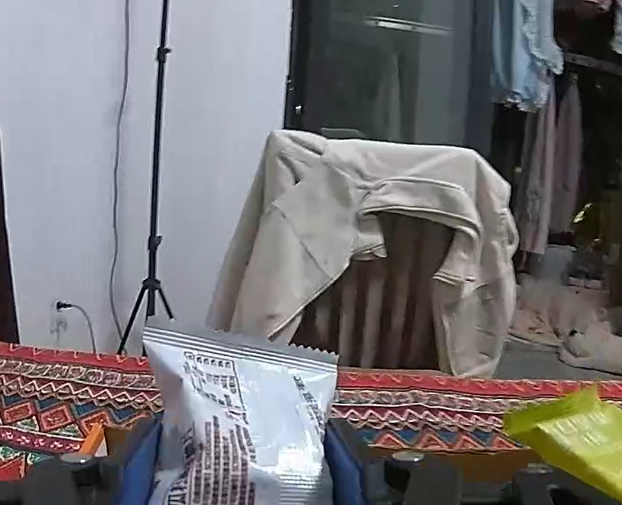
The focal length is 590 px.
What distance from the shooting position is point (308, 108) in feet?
6.206

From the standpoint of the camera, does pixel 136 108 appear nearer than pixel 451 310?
No

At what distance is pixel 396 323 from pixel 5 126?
0.886m

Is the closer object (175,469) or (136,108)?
(175,469)

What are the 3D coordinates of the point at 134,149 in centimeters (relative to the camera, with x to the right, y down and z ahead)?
(-50.9, -30.4, 166.3)

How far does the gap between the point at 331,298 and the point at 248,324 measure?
181mm

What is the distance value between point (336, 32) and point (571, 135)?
1.750m

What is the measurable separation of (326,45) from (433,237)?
100.6 cm

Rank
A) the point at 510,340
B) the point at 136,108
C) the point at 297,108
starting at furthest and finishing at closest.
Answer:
the point at 510,340 → the point at 297,108 → the point at 136,108

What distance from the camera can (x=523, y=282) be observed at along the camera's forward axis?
3.484m

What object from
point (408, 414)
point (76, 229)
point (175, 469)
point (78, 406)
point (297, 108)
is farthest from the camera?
point (297, 108)

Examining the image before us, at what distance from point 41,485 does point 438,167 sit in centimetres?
110.1

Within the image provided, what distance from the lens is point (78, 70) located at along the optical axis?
1393mm

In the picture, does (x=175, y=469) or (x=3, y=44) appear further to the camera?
(x=3, y=44)

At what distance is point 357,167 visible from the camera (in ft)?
3.666

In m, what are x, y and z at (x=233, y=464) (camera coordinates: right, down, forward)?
(-0.017, 0.048, 0.127)

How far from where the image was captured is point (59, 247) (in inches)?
54.06

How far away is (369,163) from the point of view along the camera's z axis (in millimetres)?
1122

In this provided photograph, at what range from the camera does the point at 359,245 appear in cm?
112.6

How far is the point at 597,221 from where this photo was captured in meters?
3.665

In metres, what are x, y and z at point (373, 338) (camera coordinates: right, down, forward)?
(0.129, 0.173, 1.192)

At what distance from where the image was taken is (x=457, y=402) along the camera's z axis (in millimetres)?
563

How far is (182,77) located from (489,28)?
41.44 inches
